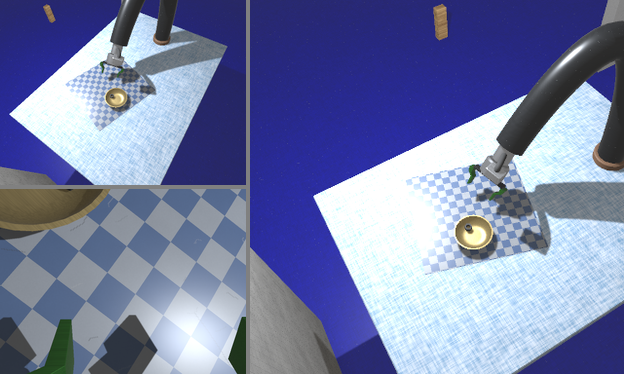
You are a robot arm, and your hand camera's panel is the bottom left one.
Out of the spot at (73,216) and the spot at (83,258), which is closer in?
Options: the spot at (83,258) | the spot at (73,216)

the spot at (73,216)

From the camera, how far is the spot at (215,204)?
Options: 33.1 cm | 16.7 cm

16.7 cm

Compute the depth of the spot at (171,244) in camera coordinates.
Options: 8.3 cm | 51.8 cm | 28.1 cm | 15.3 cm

15.3 cm

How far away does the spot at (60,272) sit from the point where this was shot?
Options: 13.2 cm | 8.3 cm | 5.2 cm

13.2 cm

